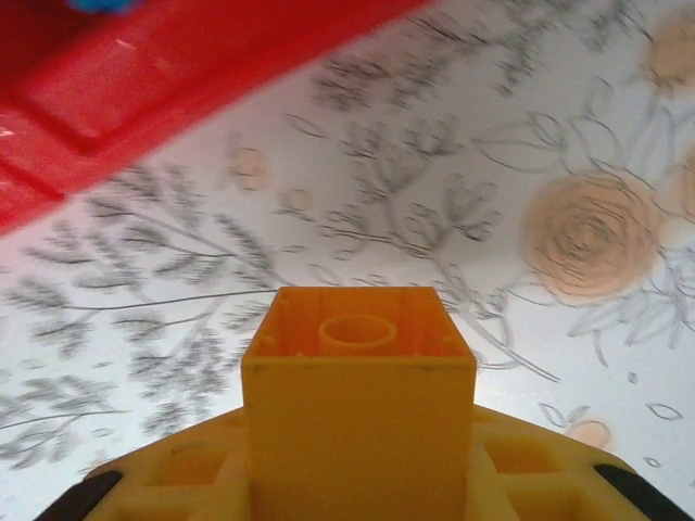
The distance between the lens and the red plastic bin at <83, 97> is 9.6cm.
